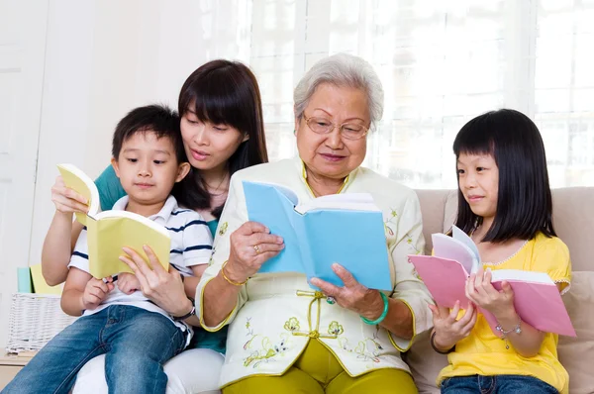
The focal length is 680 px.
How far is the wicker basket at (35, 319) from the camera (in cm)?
232.8
